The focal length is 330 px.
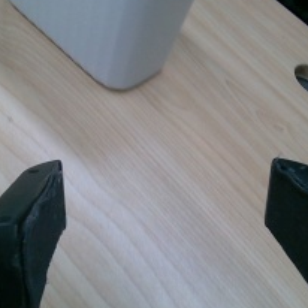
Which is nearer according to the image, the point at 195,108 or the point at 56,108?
the point at 56,108

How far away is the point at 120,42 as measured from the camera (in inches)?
8.19

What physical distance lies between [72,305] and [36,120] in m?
0.119

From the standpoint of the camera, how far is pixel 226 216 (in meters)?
0.222

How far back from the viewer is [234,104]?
28.5 cm

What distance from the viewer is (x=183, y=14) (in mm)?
227

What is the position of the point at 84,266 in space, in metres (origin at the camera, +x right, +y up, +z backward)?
(-0.038, -0.062, -0.177)

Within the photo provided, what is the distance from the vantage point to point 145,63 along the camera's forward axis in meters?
0.236

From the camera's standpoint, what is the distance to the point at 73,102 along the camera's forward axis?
23.3 centimetres

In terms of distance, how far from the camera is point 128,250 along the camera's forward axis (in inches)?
7.43

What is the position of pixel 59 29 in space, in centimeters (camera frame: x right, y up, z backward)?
(-7.1, 9.3, -23.9)

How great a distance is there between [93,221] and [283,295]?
4.97 inches

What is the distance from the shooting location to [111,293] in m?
0.174

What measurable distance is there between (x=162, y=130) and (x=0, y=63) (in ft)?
0.420

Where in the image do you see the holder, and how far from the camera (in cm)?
[104,23], 20.5 cm

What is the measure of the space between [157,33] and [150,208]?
0.115 m

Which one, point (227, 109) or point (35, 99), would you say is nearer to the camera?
point (35, 99)
